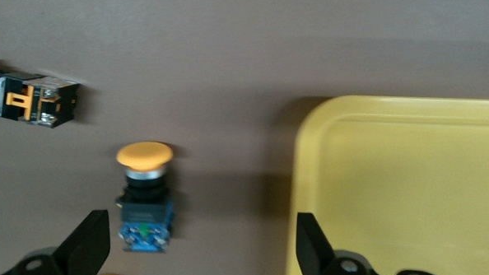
In the direction the gripper is pointing, how far off is the black yellow-capped button at pixel (144, 195)? around 67 mm
Find the yellow plastic tray. Give the pixel, then the depth in mm. (399, 178), 251 mm
